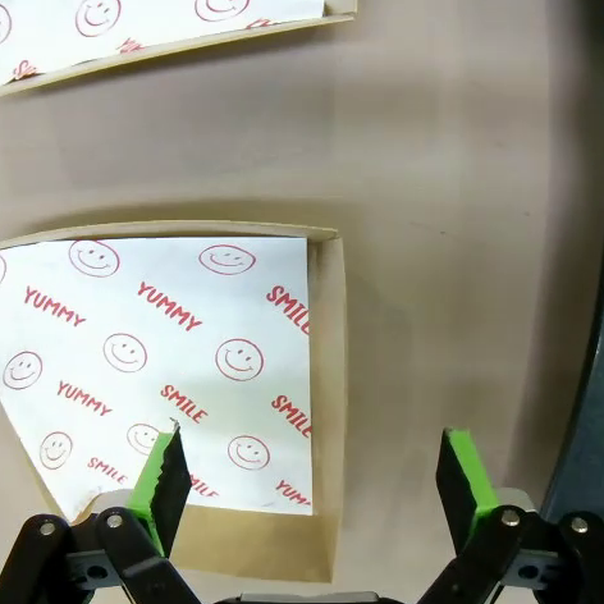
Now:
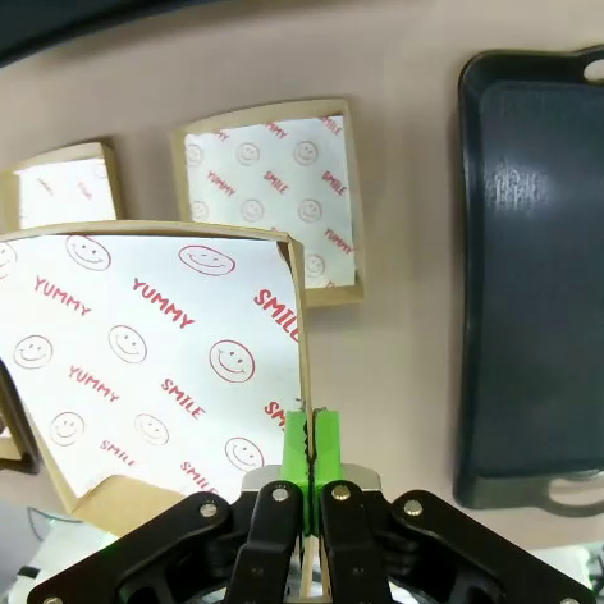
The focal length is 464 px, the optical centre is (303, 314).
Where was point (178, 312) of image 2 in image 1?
moved
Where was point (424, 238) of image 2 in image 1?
out of view
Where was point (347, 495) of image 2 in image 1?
on the gripper
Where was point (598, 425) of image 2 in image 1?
out of view
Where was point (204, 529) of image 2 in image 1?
on the gripper
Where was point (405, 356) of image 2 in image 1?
[441, 239]
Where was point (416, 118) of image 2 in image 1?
out of view
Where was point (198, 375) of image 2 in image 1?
moved
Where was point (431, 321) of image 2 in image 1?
[509, 151]
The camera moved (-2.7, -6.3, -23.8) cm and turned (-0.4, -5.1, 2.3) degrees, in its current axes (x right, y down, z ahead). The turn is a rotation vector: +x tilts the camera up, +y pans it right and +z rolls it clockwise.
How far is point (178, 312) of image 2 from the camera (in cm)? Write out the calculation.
Match in image 1: it moved, so can't triangulate
Depth ≈ 14.5 cm
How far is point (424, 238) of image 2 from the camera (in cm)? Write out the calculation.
Match in image 1: out of view, so can't triangulate
Depth ≈ 34.2 cm
